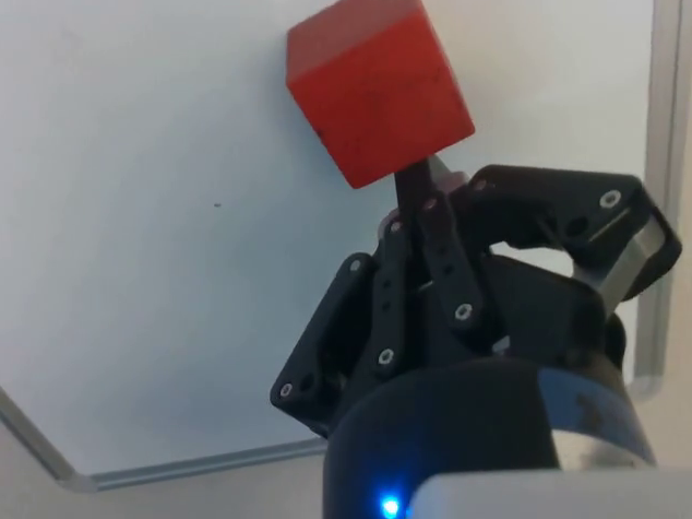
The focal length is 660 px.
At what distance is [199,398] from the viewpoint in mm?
402

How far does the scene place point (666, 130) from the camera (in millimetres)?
293

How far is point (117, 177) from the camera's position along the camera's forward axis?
0.30 m

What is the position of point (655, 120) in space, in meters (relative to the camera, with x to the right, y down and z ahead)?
(0.134, -0.060, 0.290)

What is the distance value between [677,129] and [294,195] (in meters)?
0.17

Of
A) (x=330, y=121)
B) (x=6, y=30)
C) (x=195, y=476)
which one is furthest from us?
(x=195, y=476)

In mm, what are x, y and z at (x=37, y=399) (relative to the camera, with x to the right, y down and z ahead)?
(-185, 84, 400)

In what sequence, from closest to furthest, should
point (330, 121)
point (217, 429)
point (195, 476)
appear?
point (330, 121) < point (217, 429) < point (195, 476)

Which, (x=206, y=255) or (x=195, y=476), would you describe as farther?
(x=195, y=476)

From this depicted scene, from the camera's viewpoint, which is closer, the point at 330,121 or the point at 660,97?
the point at 330,121

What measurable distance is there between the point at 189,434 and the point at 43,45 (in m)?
0.25

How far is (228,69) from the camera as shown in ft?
0.89

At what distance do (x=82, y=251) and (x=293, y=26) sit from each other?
6.12 inches

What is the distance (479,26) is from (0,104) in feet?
0.65

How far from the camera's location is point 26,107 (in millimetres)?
280

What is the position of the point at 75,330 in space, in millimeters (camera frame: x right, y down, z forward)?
(-147, 39, 363)

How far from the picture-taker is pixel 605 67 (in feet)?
0.90

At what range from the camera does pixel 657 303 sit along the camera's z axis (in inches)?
14.37

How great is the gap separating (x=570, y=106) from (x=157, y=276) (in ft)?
0.70

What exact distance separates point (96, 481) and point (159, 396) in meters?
0.11

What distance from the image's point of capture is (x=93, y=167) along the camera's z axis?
0.30 m

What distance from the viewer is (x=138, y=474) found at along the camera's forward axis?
0.45m

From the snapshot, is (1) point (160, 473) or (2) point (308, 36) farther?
(1) point (160, 473)
